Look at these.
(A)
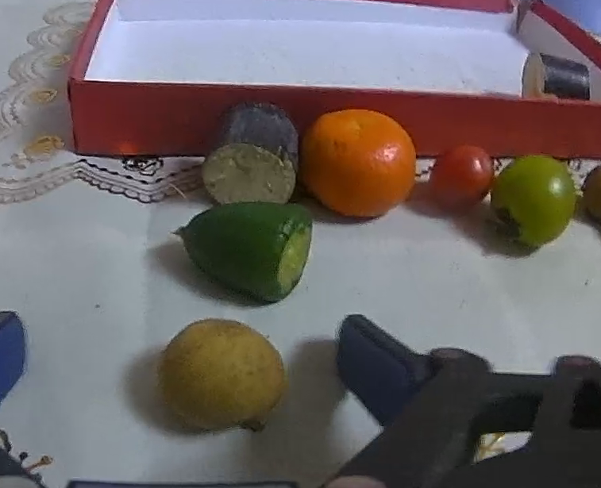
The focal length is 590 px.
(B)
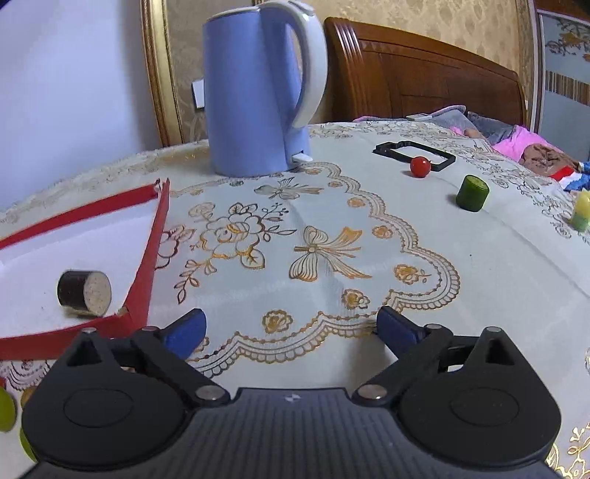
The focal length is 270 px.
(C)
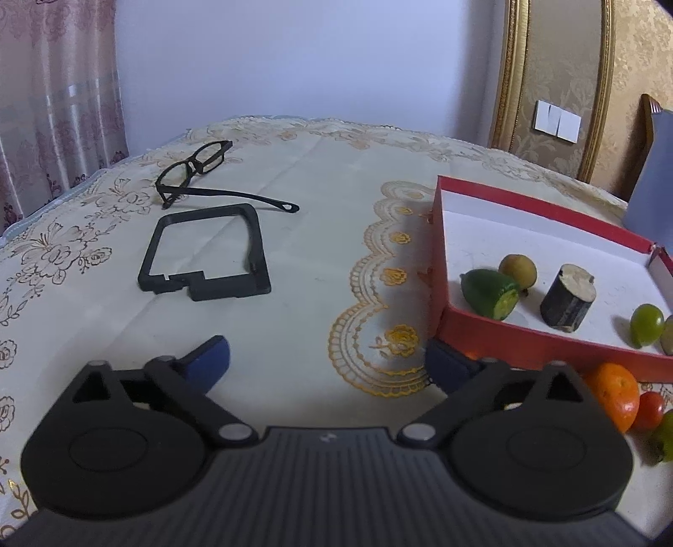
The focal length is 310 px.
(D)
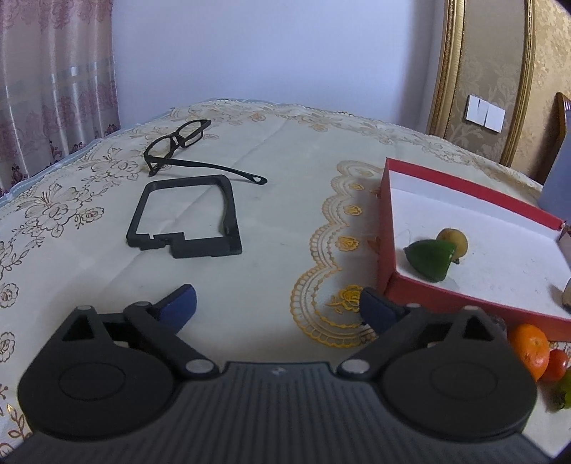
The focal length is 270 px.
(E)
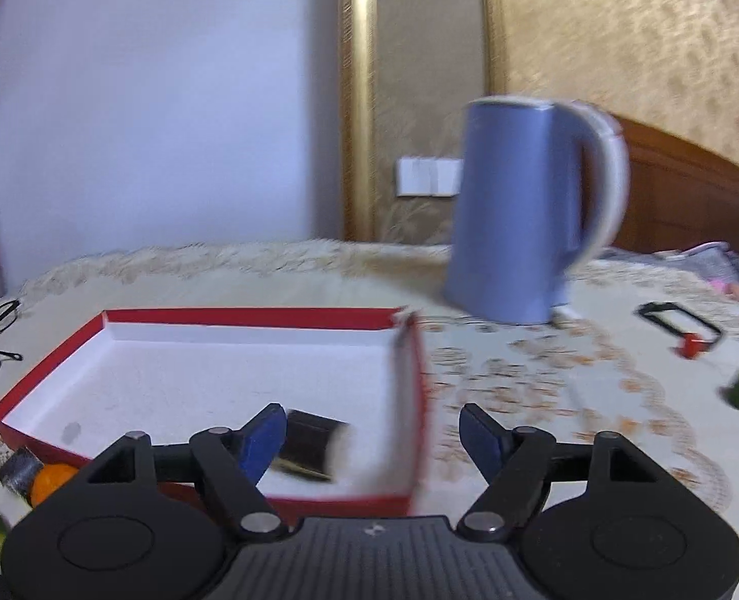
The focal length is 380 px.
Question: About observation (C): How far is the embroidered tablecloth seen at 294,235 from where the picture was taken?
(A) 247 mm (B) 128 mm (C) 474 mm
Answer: (A)

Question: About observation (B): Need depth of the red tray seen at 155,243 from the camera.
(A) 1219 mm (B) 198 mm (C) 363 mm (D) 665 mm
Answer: (B)

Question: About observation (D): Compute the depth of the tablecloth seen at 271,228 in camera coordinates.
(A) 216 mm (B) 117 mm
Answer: (A)

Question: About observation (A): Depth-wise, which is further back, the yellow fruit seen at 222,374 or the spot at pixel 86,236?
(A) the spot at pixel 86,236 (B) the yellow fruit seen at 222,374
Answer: (A)

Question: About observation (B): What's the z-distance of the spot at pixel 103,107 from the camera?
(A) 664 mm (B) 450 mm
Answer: (A)

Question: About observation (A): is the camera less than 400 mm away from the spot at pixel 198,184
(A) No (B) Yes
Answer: (B)

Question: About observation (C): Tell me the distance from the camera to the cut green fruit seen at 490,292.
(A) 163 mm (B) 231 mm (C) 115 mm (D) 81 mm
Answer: (A)

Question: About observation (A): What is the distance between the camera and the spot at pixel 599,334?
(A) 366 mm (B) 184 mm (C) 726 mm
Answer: (B)

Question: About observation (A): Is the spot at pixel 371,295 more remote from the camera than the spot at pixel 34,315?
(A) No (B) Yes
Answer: (B)

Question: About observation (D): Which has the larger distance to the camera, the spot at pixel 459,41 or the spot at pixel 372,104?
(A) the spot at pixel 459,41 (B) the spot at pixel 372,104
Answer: (B)

